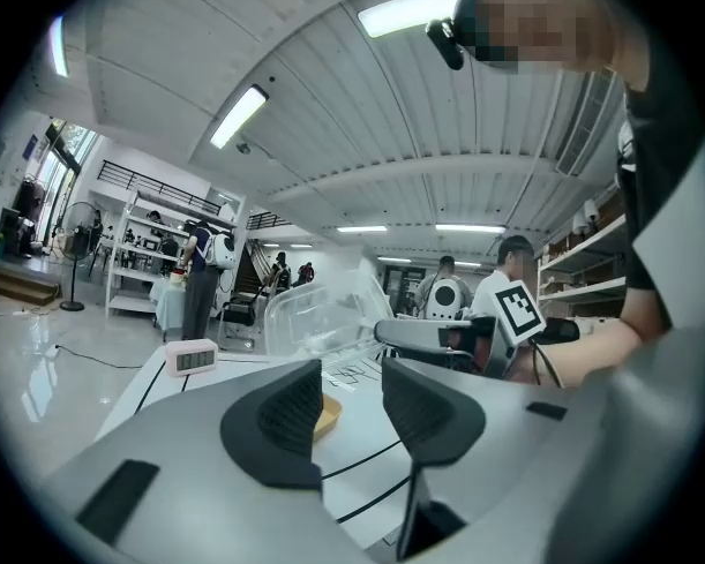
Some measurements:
(1) Which of the surface at (347, 170) and the clock seen at (197, 355) is at the front, depth-wise?
Solution: The clock seen at (197, 355)
(2) Please compute the straight-line distance between the surface at (347, 170) and the clock seen at (197, 355). Roughly is fine.
Solution: 302 cm
(3) Kindly provide the distance between the surface at (370, 211) and the surface at (261, 193). Roughly is fine.
Solution: 267 cm
(4) what is distance between the surface at (466, 260) and the surface at (272, 187)
Roughly is fine.
Solution: 559 cm
(5) Which is nearer in depth, the surface at (466, 260) or the surface at (370, 211)?
Solution: The surface at (370, 211)
(6) Which is nearer to us in this shot, the surface at (267, 140) or the surface at (261, 193)?
Solution: The surface at (267, 140)
